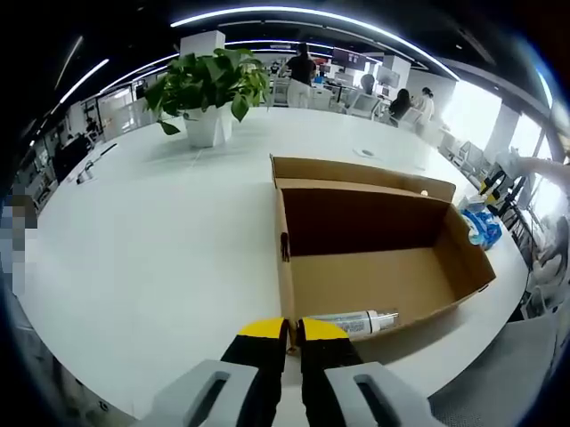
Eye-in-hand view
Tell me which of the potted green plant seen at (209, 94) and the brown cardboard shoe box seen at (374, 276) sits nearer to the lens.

The nearer one is the brown cardboard shoe box.

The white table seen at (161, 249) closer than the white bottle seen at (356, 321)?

no

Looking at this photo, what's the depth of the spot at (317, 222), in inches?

Depth: 9.1in.

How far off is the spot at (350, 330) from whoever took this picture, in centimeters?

That's 15.9cm.

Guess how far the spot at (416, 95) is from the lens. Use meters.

It's roughly 2.106m from the lens.

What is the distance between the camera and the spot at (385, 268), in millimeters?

Looks like 247mm.

